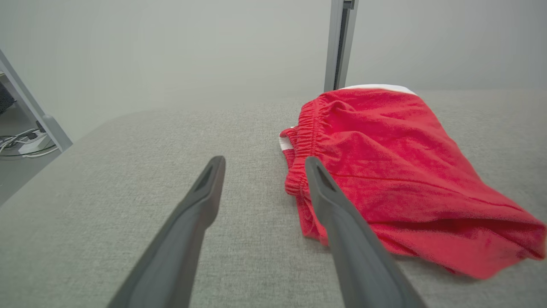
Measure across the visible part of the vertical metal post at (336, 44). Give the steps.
Real span ≈ 6.6 cm
Endpoints: (327, 44), (350, 46)
Span in pixels = √((350 − 327)² + (46 − 44)²) = 23 px
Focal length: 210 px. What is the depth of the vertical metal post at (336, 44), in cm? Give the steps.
Distance = focal length × real span ÷ span in pixels = 210 × 6.6 ÷ 23 = 60.3 cm
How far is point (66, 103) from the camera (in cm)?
68.6
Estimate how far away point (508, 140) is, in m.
0.226
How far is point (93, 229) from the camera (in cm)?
18.1
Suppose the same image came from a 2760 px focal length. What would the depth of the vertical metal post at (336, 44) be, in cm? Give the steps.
Distance = focal length × real span ÷ span in pixels = 2760 × 6.6 ÷ 23 = 792.0 cm
